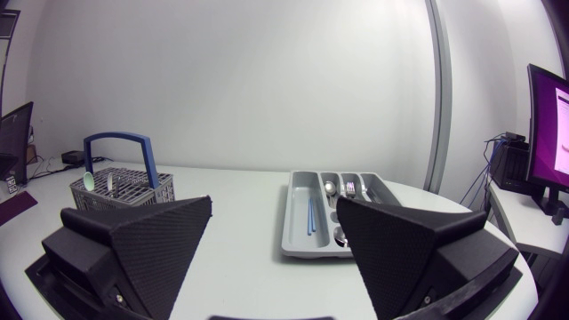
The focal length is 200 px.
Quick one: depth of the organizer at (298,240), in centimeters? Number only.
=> 37.0
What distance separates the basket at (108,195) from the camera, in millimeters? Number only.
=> 255
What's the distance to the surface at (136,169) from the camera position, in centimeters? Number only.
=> 74.5
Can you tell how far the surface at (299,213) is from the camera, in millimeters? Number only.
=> 475
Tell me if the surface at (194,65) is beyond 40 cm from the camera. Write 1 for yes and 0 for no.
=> 1
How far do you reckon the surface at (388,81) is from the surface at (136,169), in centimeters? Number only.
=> 115.7
